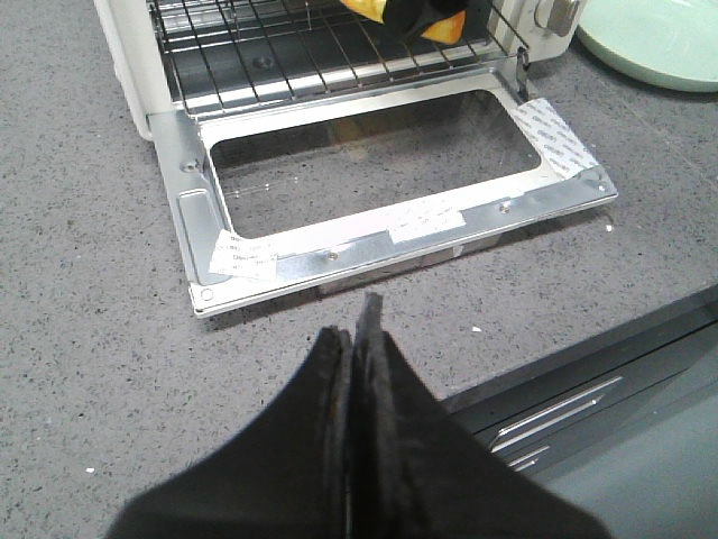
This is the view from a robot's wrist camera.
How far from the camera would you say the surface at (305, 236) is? 33.6 cm.
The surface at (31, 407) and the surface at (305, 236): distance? 17.5 cm.
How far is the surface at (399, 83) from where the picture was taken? 42.4 cm.
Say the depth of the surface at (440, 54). 44.5 cm.
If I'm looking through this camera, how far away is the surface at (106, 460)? 28.4 cm.
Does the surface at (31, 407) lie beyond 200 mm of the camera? Yes.
